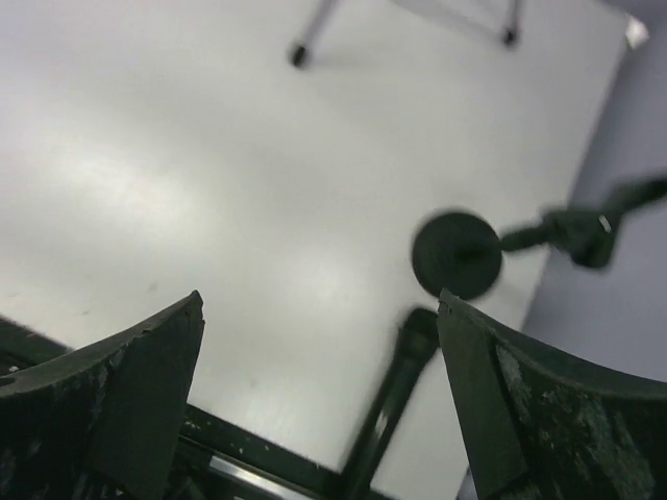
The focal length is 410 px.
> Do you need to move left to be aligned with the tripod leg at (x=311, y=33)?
yes
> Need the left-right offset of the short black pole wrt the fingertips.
right: 3.6 in
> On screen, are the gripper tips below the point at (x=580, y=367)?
no
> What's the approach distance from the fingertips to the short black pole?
around 4.6 in
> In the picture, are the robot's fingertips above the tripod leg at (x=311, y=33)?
no
